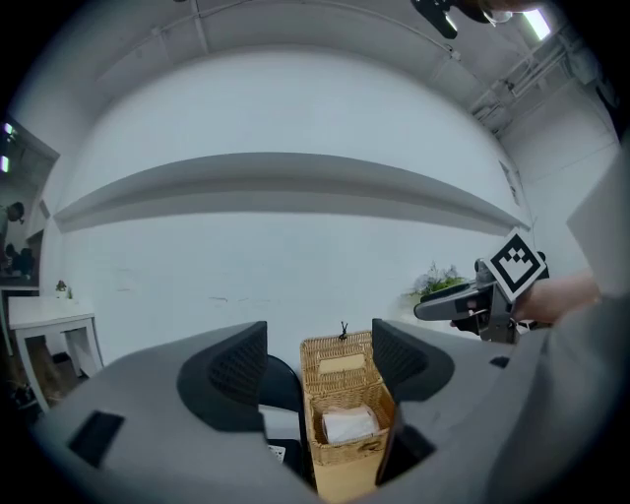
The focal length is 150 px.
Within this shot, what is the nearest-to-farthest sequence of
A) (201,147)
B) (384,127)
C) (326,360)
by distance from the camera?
(326,360)
(201,147)
(384,127)

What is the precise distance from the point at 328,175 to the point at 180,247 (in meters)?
0.700

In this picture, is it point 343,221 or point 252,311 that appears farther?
point 343,221

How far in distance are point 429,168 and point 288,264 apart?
77.2 cm

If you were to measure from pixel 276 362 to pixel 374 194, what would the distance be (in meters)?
0.826

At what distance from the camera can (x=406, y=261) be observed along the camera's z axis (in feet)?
2.087

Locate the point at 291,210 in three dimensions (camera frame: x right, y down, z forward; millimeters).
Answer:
(-105, -165, 595)

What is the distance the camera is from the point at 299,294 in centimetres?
53.9

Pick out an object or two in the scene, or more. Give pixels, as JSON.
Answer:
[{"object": "box", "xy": [345, 418]}]

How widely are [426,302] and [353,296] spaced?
36.9 cm

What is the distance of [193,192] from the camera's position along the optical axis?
0.539 m

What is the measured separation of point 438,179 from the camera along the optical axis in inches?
21.69

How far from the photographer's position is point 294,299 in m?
0.533

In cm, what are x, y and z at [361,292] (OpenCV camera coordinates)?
(18.0, 17.3, 57.6)

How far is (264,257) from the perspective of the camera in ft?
1.787

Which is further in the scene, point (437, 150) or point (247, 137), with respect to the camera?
point (437, 150)

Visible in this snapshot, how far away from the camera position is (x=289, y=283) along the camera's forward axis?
0.542 meters

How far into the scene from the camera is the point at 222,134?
1.398ft
